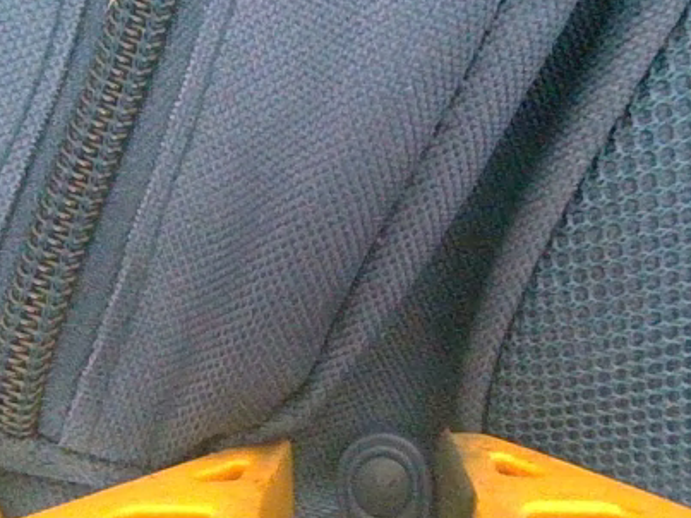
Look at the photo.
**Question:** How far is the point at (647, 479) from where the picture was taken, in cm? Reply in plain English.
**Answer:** The distance between the lens and the point at (647, 479) is 8.8 centimetres.

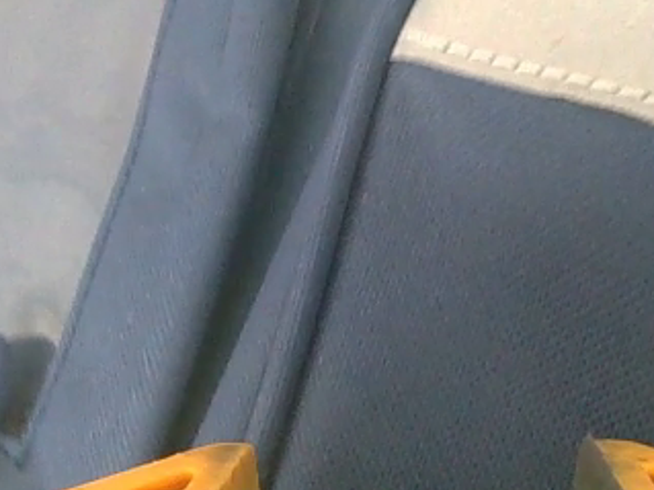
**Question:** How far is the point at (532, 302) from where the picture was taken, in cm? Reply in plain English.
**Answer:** The distance between the lens and the point at (532, 302) is 11.6 centimetres.

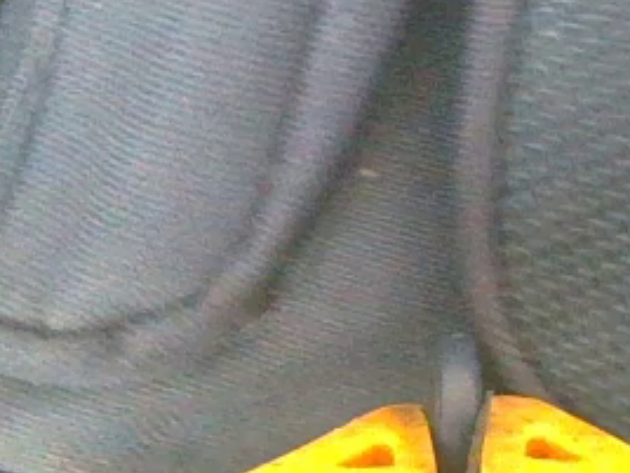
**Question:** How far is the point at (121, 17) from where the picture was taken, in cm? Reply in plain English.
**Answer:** The distance between the lens and the point at (121, 17) is 10.1 centimetres.

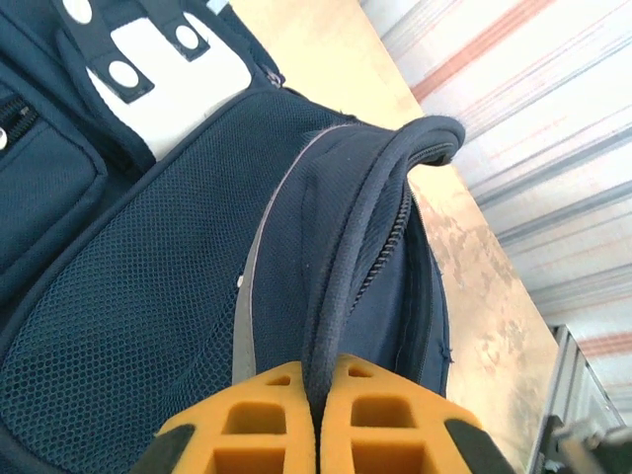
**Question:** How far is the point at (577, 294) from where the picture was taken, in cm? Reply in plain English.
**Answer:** The distance between the lens and the point at (577, 294) is 61.8 centimetres.

